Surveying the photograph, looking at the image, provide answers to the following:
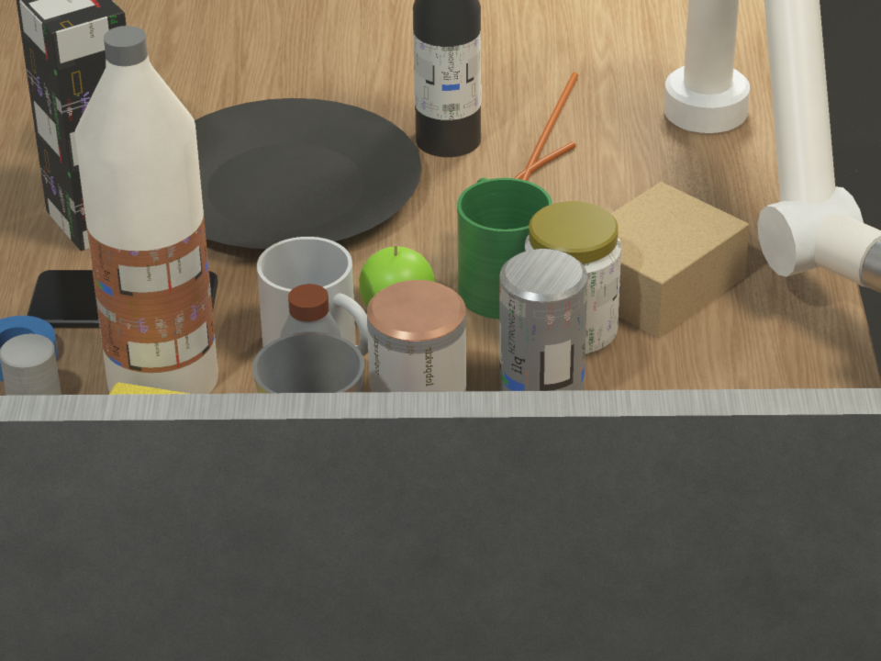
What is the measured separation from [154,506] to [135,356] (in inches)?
23.84

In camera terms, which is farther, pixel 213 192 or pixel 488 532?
pixel 213 192

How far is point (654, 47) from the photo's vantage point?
7.221 feet

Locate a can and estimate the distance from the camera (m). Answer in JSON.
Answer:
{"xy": [417, 339], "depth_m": 1.660}

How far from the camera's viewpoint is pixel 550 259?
67.38 inches

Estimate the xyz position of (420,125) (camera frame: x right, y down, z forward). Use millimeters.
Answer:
(-18, -185, 2044)

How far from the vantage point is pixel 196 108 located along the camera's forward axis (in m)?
2.12

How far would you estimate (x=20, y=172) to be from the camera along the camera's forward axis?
203.9 cm

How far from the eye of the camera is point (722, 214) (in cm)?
187.3

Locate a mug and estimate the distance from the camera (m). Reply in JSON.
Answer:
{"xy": [492, 236], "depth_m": 1.806}

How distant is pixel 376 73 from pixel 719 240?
0.47m

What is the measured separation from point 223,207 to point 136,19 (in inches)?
14.17

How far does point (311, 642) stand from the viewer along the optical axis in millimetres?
1195

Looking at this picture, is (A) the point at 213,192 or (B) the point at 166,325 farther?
(A) the point at 213,192

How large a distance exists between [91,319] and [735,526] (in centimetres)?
83.4

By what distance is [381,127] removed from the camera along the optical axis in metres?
2.06

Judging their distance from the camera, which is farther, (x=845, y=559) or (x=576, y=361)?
(x=576, y=361)

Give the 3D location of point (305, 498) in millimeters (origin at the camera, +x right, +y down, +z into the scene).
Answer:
(-68, 85, 1134)

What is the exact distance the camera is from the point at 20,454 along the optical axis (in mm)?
1117
